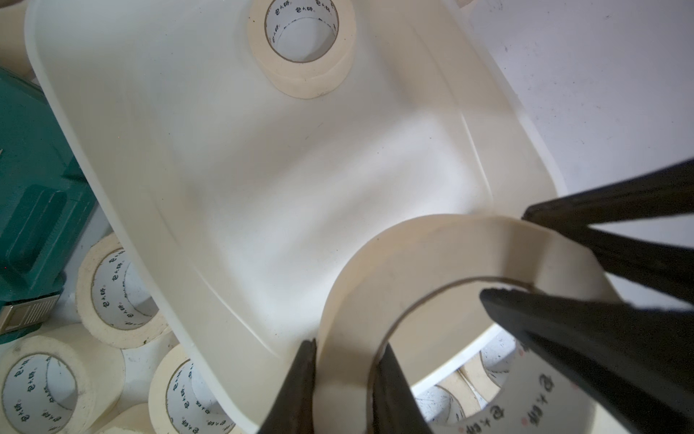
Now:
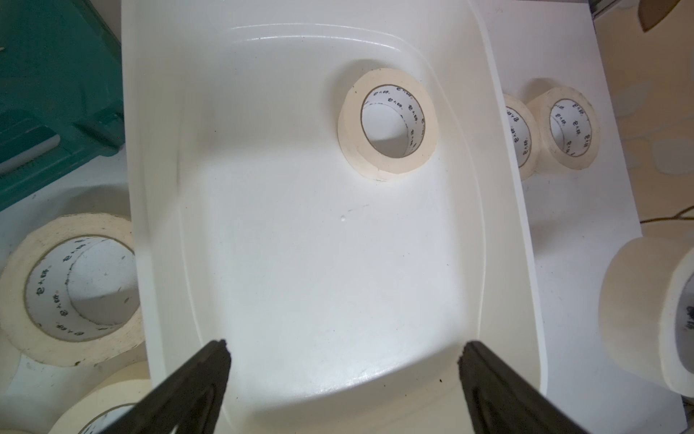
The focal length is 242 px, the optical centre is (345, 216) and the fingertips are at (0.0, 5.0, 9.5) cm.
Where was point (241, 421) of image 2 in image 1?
[286, 351]
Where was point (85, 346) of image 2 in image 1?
[145, 328]
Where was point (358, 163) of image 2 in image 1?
[290, 86]
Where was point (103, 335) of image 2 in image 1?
[152, 317]
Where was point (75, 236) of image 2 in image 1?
[105, 256]
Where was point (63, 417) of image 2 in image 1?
[152, 383]
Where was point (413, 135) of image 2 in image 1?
[335, 28]
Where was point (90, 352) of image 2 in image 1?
[149, 332]
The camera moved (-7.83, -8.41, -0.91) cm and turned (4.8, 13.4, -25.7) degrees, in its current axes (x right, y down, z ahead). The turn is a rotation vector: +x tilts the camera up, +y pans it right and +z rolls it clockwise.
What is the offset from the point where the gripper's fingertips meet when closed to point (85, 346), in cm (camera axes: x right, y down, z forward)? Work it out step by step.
Same point in image 1: (145, 328)
Lens distortion: small
With the camera's turn undone = (145, 328) rotated by (-4.8, -13.4, 25.7) degrees = (-35, 243)
Shift in x = -35 - 85 = -120 px
Pixels from centre = -35 - 345 = -380 px
Depth = (focal length · move right - pixels from centre · move ahead) / shift = (242 · (-7.83) - (-380) · (-0.91)) / (-120) = (-1894.86 - 345.8) / (-120) = -2240.66 / (-120) = 18.7 cm
Right of the camera ≈ -20.1 cm
Down from the camera ≈ 9.5 cm
Offset = (right, down, depth) - fingertips = (-20.1, 9.5, 18.7) - (0.0, 5.0, 9.5) = (-20.1, 4.5, 9.2) cm
Between the fingers? no
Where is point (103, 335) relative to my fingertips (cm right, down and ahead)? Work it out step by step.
Same point in image 1: (152, 317)
Lens distortion: small
With the camera's turn undone = (152, 317) rotated by (-4.8, -13.4, 25.7) degrees = (-14, 233)
Shift in x = -14 - 103 = -117 px
Pixels from centre = -14 - 345 = -359 px
Depth = (focal length · move right - pixels from centre · move ahead) / shift = (242 · (-7.83) - (-359) · (-0.91)) / (-117) = (-1894.86 - 326.69) / (-117) = -2221.55 / (-117) = 19.0 cm
Right of the camera ≈ -19.1 cm
Down from the camera ≈ 8.8 cm
Offset = (right, down, depth) - fingertips = (-19.1, 8.8, 19.0) - (0.0, 5.0, 9.5) = (-19.1, 3.8, 9.5) cm
Between the fingers? no
